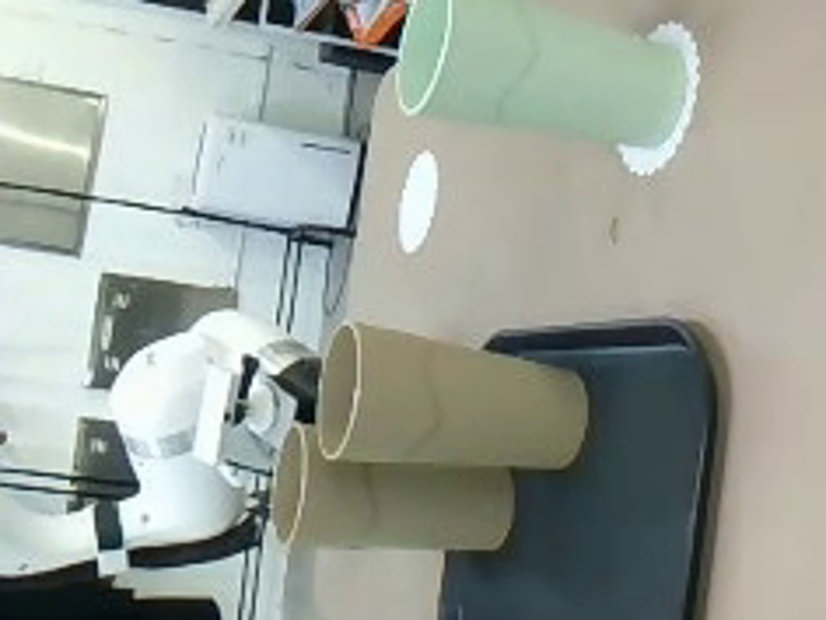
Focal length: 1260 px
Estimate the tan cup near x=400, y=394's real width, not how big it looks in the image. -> Approximately 73 millimetres.
